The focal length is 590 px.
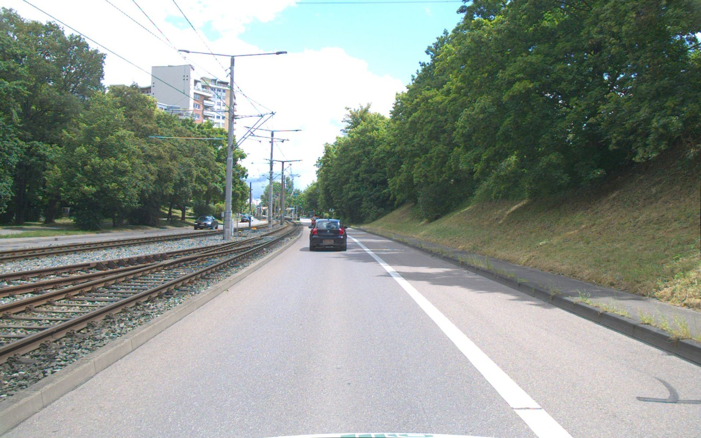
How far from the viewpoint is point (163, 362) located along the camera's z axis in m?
6.18

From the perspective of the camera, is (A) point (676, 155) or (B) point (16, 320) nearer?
(B) point (16, 320)

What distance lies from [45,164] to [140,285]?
38.8 m

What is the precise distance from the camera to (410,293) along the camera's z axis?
12.0 meters

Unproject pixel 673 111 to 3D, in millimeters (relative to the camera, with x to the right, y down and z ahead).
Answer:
(8999, -2811, 16730)

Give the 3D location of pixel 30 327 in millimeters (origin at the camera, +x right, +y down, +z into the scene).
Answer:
(-4556, 1494, 8244)

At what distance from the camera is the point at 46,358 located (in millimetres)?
6365

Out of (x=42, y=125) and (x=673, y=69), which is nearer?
(x=673, y=69)

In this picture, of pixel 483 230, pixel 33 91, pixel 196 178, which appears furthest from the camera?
pixel 196 178

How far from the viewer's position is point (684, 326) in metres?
6.99

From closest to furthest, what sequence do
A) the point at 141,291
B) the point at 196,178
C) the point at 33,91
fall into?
the point at 141,291 → the point at 33,91 → the point at 196,178

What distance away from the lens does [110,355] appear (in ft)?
19.5

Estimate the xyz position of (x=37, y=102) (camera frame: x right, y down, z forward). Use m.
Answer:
(-26.26, -8.85, 48.58)

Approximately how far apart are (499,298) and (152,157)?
46796mm

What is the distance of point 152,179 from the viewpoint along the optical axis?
160 ft

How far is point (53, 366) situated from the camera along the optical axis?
5704 mm

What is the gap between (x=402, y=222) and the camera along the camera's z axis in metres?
61.2

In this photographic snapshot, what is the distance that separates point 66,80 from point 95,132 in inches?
420

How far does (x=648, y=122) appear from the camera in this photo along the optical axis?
56.5 ft

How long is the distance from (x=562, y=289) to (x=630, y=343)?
3.89 meters

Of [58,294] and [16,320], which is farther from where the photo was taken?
[58,294]

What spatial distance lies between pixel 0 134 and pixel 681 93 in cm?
4202

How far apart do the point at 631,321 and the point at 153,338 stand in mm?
6326
